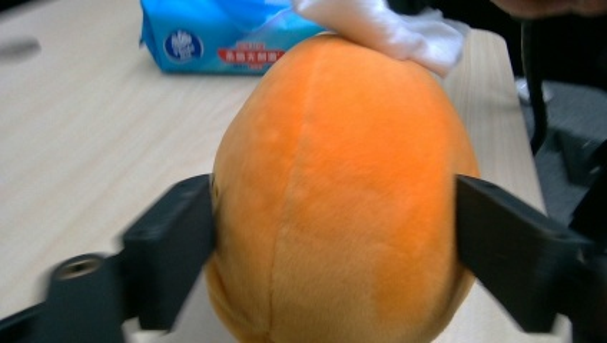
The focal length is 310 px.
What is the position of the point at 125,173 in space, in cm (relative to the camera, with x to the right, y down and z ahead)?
(-12.7, 0.1, 22.1)

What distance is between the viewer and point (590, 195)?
377 mm

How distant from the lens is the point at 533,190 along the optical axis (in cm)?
22.0

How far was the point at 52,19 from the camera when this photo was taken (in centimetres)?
38.5

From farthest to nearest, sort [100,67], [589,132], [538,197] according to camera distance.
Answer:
1. [589,132]
2. [100,67]
3. [538,197]

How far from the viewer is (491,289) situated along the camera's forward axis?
7.5 cm

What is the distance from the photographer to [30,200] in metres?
0.203

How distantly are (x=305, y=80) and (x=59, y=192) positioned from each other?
210mm

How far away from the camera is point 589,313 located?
0.181ft

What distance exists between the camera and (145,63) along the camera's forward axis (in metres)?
0.321

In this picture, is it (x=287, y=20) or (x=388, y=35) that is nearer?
(x=388, y=35)

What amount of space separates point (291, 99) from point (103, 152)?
0.697ft

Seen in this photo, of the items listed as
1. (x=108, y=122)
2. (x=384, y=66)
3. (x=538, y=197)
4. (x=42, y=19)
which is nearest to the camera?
(x=384, y=66)

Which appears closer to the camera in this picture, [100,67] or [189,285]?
[189,285]

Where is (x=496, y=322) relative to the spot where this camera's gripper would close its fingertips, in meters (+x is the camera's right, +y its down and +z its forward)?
(0.090, 0.071, 0.046)

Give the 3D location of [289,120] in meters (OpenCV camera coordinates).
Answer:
(-0.003, -0.013, 0.079)

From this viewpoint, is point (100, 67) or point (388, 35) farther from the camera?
point (100, 67)

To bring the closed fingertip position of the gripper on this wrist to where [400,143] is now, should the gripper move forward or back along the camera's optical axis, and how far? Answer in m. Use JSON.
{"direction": "back", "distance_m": 0.032}

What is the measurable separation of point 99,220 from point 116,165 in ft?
0.160

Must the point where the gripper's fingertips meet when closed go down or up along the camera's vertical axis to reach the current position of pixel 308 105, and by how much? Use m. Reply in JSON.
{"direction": "up", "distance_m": 0.025}

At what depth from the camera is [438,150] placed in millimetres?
87

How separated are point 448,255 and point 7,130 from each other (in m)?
0.326

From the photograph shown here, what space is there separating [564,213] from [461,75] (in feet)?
3.424

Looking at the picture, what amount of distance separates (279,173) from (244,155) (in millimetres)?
14

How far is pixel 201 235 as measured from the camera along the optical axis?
0.261 ft

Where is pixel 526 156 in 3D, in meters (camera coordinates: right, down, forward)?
(0.175, -0.012, 0.243)

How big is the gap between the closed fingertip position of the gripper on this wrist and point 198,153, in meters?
0.153
